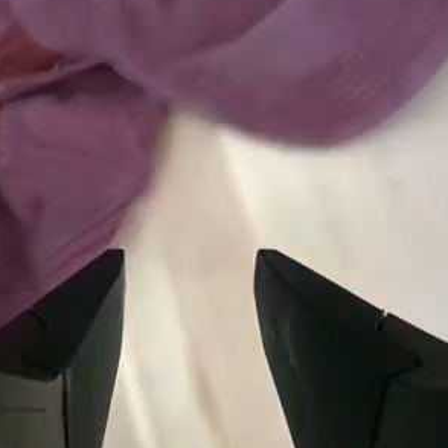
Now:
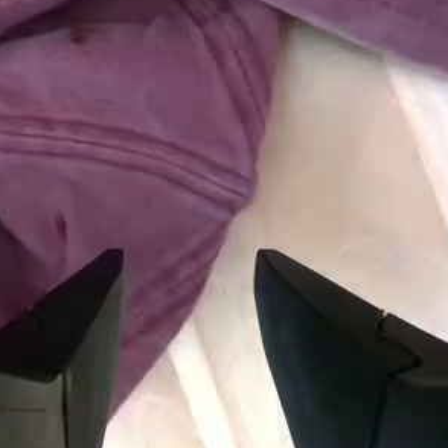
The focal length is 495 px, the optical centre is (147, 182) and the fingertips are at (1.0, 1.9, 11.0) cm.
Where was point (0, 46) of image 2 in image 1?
[23, 101]
